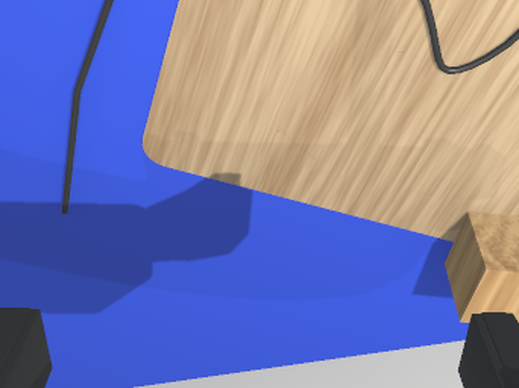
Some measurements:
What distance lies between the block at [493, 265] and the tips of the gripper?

0.184 m.

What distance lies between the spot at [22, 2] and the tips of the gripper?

0.182 m.

